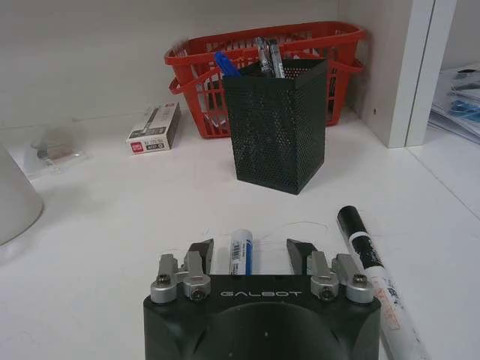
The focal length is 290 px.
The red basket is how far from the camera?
318 millimeters

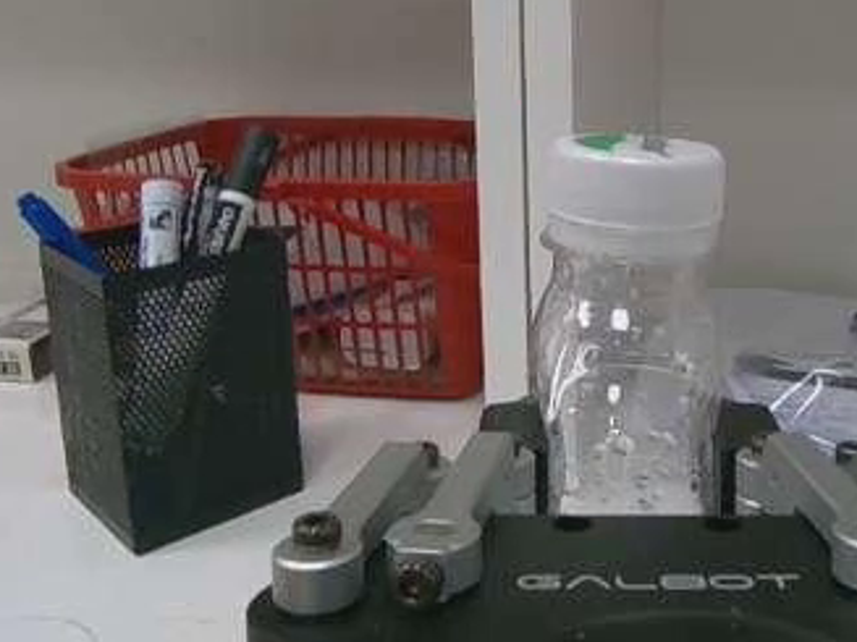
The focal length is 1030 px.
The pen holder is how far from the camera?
373 millimeters

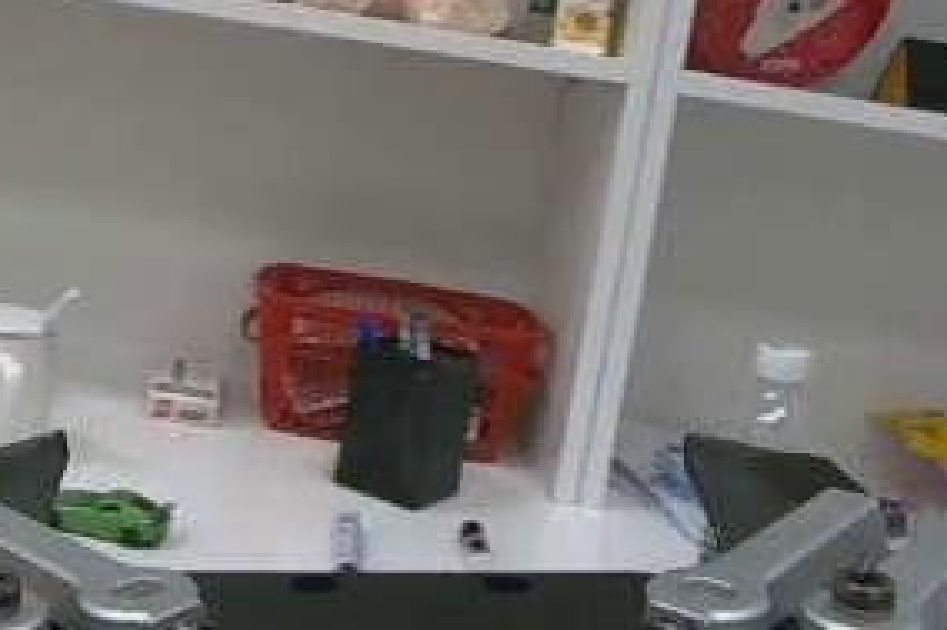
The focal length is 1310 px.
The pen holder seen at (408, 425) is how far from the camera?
917 millimeters

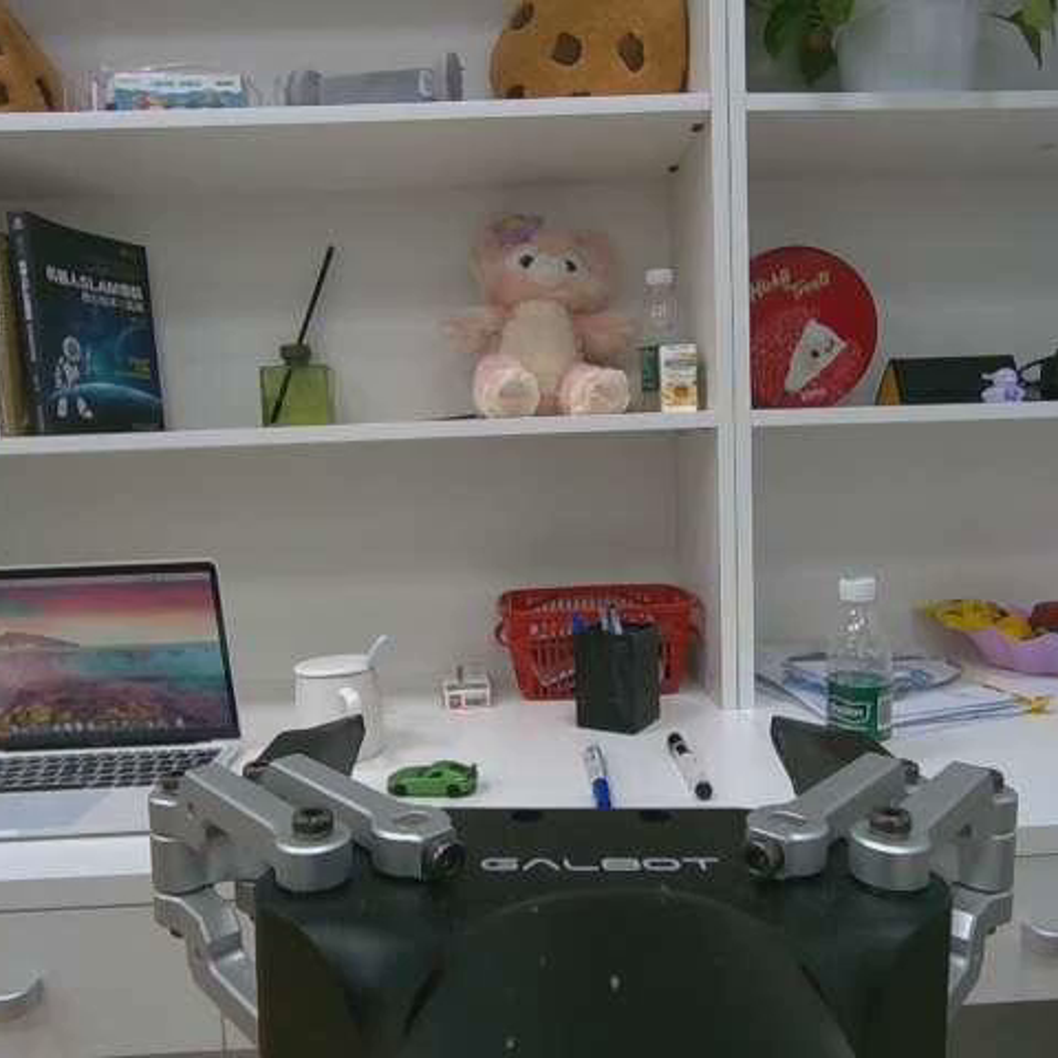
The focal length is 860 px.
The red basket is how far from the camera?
1003 millimeters

